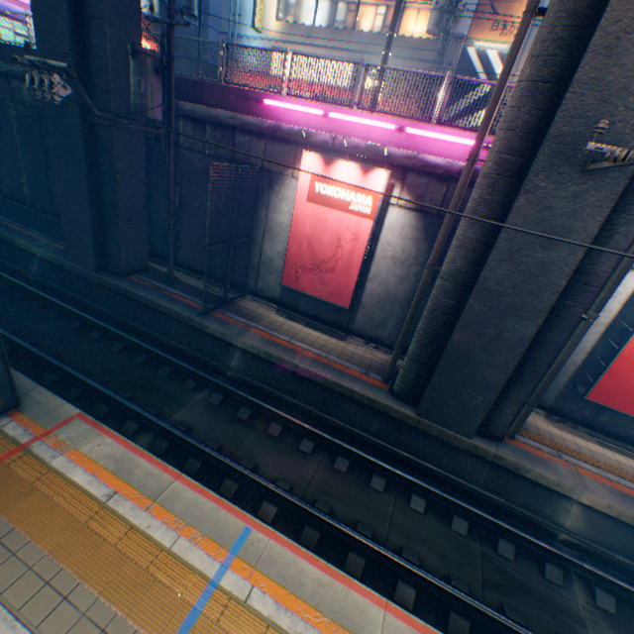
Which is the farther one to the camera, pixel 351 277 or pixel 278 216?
pixel 278 216

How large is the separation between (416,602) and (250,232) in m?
11.1

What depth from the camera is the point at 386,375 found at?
970 centimetres

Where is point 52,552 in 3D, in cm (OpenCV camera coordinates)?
(-376, 334, 450)

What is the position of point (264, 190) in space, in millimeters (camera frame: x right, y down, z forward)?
(-1832, -4448, 11164)

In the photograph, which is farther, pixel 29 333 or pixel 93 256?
pixel 93 256

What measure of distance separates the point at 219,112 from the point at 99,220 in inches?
227

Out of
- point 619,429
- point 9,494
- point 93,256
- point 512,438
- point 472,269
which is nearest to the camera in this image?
point 9,494

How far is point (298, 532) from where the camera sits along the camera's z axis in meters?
6.61

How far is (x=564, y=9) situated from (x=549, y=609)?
437 inches

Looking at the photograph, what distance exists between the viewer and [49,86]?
684cm

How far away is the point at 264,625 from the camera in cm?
429

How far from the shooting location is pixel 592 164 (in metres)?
5.24

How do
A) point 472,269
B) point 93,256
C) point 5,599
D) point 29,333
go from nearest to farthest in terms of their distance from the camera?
point 5,599 < point 472,269 < point 29,333 < point 93,256

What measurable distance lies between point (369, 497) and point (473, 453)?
3114 millimetres

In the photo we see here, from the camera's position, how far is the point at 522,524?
8.09 m

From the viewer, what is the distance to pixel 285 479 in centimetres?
756

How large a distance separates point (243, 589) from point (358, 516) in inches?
131

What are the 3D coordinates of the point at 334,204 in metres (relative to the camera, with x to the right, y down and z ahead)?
(0.53, -3.44, 9.69)

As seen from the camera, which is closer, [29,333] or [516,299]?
[516,299]

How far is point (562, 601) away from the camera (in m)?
6.51

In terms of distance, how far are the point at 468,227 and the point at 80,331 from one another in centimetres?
1229

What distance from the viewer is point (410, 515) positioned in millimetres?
7465
